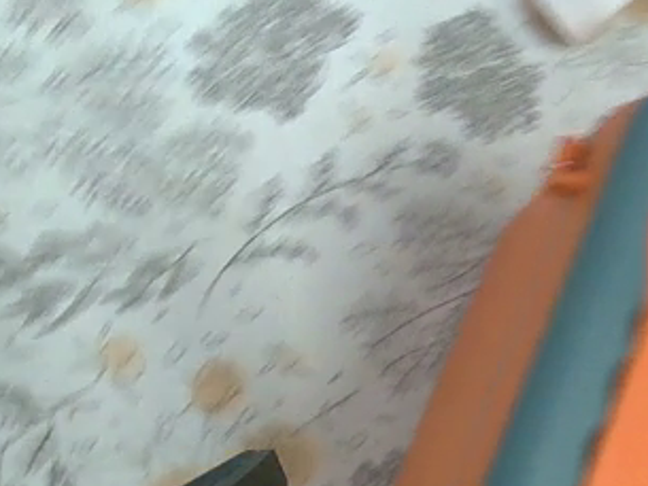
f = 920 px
**The spot at (156, 330) — depth, in mm? No need to be exact. Just the number.**
382

**How far do you reckon the spot at (177, 319) is from the spot at (156, 330), in mm? No need to be exact. Just the number.**
9

**Please tell me the depth of the spot at (177, 319) as seen from the camera. Answer in mm. No need to be exact. Just the number.**
383

**How far apart, point to point, are the spot at (58, 5) and the spot at (96, 211), in mm? No need to be exact. Just the number.**
85

**Judging from the image, how far is the spot at (513, 111) from the spot at (425, 366), in mm? No need to be exact. Just the number.**
125

**From this vantage point, how far off is the spot at (58, 5), in mm? No need to be exact. Just the number.**
410

